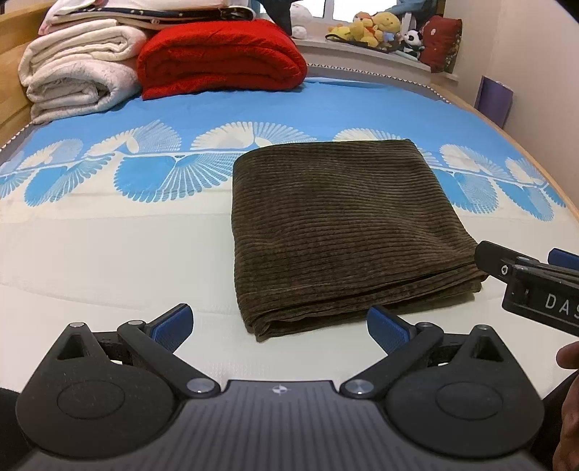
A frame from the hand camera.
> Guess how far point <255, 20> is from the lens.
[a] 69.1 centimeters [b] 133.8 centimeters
[a]
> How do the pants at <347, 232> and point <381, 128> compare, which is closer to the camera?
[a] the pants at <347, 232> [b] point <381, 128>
[a]
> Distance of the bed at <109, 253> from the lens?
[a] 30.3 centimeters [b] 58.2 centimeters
[a]
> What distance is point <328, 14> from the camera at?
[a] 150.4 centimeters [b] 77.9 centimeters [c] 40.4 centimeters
[a]
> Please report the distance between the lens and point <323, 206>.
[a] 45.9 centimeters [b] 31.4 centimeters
[b]
